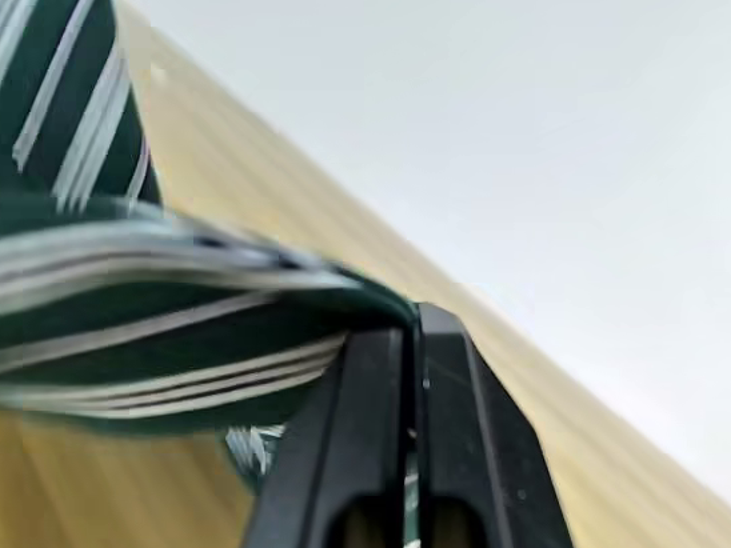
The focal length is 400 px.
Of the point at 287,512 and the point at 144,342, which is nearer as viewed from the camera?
the point at 287,512

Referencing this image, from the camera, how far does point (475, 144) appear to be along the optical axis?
0.56 m

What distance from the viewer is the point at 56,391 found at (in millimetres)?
107

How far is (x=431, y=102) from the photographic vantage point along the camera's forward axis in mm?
571

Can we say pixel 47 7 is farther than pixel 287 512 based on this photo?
Yes

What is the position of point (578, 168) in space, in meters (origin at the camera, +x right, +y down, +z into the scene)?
(0.261, -0.129, 0.498)

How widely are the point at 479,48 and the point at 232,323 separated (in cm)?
55.1

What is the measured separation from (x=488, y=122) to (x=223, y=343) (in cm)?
53.1

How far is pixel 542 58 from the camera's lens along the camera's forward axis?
48.9cm

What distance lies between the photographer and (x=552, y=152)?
1.669 ft

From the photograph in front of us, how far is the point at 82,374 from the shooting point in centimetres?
10.3

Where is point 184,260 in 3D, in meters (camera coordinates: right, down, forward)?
(-0.039, -0.003, 0.089)

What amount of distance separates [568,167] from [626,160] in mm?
60

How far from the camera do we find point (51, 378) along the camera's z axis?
10.4cm

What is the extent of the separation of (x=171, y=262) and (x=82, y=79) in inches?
4.11

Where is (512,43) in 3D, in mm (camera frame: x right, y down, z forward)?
(180, -281, 501)

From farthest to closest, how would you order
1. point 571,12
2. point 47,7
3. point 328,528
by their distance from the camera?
point 571,12 > point 47,7 > point 328,528

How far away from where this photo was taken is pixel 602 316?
1.727ft

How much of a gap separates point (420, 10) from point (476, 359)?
60.1cm

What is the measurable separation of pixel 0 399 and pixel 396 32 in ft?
1.99

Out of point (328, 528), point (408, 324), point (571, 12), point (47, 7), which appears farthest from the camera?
point (571, 12)

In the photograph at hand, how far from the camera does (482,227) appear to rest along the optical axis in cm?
57.8

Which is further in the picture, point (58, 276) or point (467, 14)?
point (467, 14)
